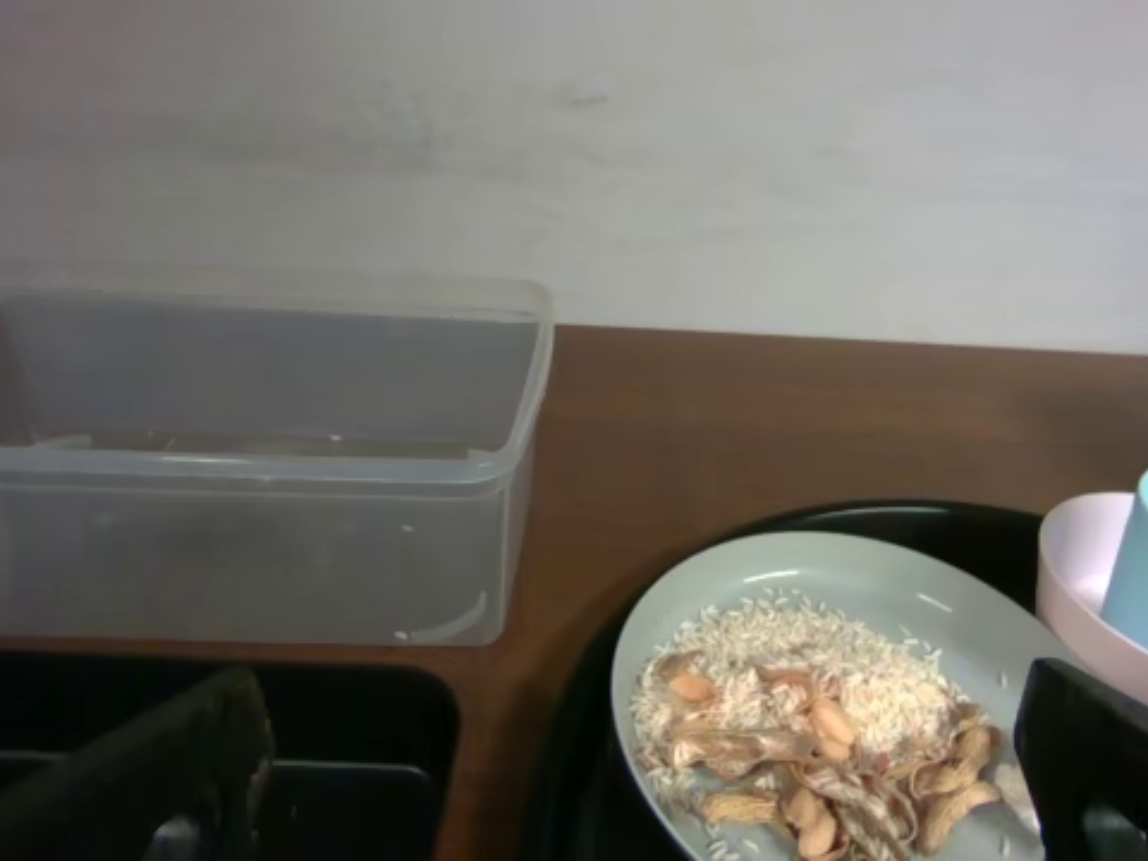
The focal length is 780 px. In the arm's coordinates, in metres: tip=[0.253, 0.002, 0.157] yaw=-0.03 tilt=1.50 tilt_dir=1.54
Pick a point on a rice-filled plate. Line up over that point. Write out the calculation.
Rice-filled plate: at (821, 668)
Spot straight below the gripper: below the image
Gap right in the image ≈ 0.073 m
Gap up in the image ≈ 0.139 m
Image right, in the arm's axes = (cos(yaw), sin(yaw)) = (cos(-0.03), sin(-0.03)) = (1.000, -0.030)
Image up, in the arm's axes = (-sin(yaw), cos(yaw)) = (0.030, 1.000)
Move = gap right × image right + gap up × image up = 0.073 × (1.000, -0.030) + 0.139 × (0.030, 1.000) = (0.077, 0.137) m
Target = tip + move = (0.253, 0.002) + (0.077, 0.137) = (0.330, 0.139) m
Distance to move = √(0.077² + 0.137²) = 0.157 m
Already lined up (within 0.02 m)? 0.157 ≥ 0.02, so no
